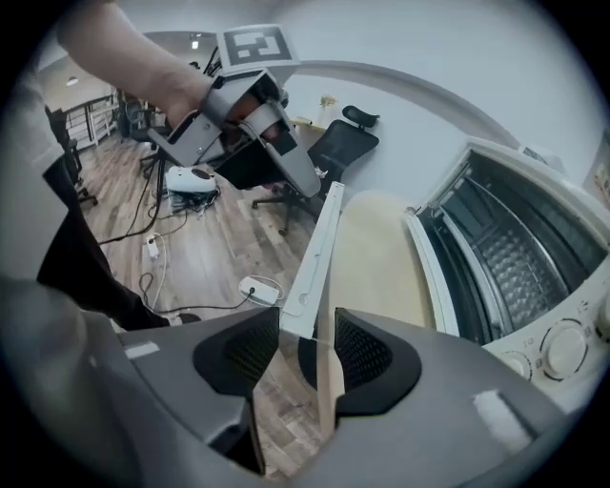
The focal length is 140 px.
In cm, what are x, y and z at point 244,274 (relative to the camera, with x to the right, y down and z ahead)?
(-37.8, 21.7, 83.0)

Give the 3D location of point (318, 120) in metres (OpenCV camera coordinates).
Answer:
(0.136, -1.262, 1.266)

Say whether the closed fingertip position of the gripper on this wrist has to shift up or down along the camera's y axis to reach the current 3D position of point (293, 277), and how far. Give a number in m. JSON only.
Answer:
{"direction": "down", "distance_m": 0.200}

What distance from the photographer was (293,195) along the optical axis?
3.978 ft

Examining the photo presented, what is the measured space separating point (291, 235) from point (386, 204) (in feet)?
2.821

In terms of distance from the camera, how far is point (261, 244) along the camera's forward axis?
1009 mm

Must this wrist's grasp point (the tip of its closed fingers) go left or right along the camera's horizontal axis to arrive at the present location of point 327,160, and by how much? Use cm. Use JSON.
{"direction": "right", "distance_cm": 12.7}

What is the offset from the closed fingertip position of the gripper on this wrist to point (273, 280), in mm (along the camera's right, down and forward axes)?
(-199, 205, 763)

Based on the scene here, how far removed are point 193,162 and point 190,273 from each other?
2.928 ft

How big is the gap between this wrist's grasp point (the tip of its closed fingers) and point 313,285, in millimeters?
35

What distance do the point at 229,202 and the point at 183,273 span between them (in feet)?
2.340

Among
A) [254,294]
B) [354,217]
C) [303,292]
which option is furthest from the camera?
[254,294]

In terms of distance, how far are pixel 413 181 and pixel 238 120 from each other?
1239 mm

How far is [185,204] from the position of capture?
3.136ft

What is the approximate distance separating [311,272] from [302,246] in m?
0.976

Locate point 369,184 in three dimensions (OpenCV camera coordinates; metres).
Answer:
(0.573, -0.501, 1.196)

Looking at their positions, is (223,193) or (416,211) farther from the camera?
(223,193)

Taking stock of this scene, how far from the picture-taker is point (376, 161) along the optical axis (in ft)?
3.513

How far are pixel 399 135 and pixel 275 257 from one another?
4.354 ft

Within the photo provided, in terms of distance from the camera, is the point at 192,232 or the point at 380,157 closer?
the point at 192,232

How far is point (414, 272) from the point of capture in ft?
0.713

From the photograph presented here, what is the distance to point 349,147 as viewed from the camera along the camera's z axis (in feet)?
3.429

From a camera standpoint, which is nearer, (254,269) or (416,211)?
(416,211)

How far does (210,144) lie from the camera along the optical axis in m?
0.098

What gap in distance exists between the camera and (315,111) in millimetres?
1253

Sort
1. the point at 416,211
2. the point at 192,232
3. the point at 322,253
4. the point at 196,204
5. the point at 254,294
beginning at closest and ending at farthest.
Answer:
the point at 322,253
the point at 416,211
the point at 254,294
the point at 192,232
the point at 196,204

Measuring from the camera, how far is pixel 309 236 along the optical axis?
1.214 metres
